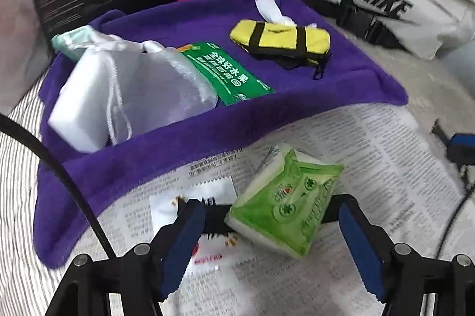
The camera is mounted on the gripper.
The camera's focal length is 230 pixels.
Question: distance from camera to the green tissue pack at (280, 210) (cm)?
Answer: 12.9

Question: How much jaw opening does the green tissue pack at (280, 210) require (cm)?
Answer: 5.0

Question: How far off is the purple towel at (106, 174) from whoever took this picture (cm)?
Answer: 12.8

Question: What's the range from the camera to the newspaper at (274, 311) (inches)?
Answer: 4.7

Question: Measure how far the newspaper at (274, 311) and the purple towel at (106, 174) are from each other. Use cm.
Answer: 14.6

